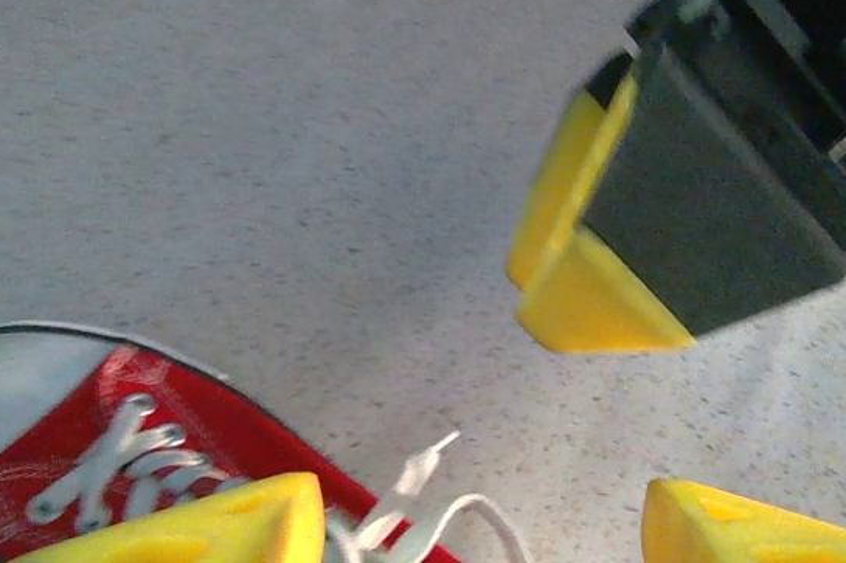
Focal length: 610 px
Taken left-right from the claw, the red canvas shoe seen at x=148, y=436 is located 11.5 centimeters left.
The axial distance from the jaws to the red canvas shoe seen at x=148, y=436 is 9.1 centimeters.
